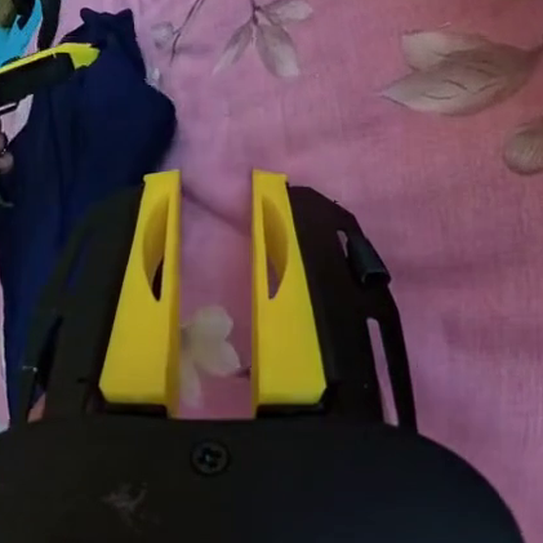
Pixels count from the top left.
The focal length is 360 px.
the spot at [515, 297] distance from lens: 4.0 in
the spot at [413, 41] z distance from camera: 4.5 in
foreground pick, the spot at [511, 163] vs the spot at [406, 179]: the spot at [511, 163]
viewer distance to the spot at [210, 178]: 7.4 in
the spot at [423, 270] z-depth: 4.8 in
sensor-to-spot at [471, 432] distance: 4.3 in
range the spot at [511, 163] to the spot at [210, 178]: 5.6 in
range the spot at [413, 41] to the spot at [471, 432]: 5.5 in
